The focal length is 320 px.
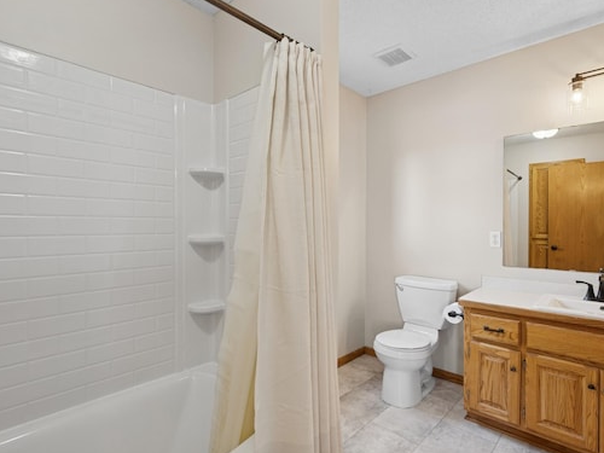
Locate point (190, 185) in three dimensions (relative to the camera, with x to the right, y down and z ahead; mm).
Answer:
(-641, -235, 1839)

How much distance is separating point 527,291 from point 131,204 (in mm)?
2633

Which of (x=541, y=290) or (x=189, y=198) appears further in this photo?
(x=541, y=290)

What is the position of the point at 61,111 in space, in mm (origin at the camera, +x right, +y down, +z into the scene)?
(-1064, -506, 1404)

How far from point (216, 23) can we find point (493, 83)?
2.08 meters

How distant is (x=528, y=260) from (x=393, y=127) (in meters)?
1.59

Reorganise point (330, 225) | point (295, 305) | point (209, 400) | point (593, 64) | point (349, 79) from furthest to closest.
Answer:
point (349, 79), point (593, 64), point (209, 400), point (330, 225), point (295, 305)

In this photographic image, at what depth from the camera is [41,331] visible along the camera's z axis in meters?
1.37

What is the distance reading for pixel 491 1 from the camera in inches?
73.7

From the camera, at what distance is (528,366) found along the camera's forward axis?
1.92 meters

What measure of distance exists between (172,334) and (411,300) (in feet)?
6.12

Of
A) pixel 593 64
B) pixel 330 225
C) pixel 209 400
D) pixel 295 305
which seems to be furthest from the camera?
pixel 593 64

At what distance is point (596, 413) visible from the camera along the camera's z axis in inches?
67.6

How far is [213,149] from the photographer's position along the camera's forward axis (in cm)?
193

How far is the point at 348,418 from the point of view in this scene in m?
2.22

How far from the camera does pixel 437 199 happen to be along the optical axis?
2.80 metres

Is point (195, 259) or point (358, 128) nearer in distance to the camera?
point (195, 259)

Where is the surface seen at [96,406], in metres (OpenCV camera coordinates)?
(-0.94, 0.82, 1.47)

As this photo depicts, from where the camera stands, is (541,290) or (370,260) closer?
(541,290)

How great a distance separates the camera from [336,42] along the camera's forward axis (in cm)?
149

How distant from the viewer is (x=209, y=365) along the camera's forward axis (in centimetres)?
189

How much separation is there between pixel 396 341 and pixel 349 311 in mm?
772

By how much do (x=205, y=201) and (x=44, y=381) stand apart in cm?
111
